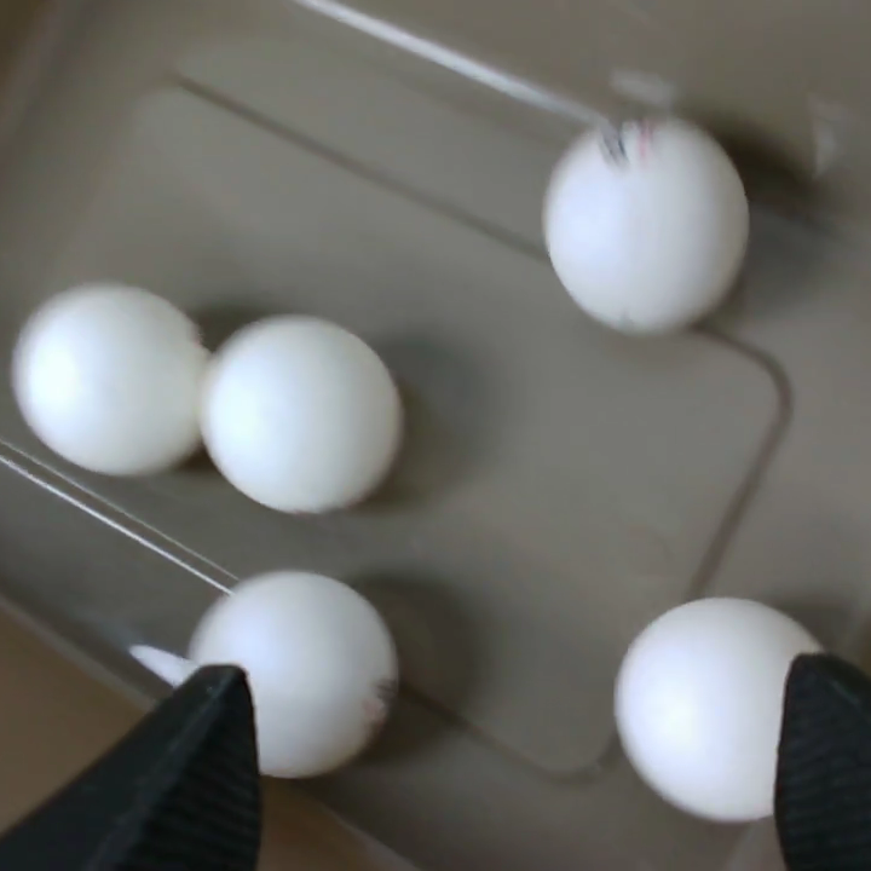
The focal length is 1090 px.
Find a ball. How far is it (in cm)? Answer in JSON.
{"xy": [709, 661], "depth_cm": 18.8}
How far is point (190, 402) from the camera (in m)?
0.219
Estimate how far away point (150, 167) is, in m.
0.266
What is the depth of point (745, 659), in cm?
18.6
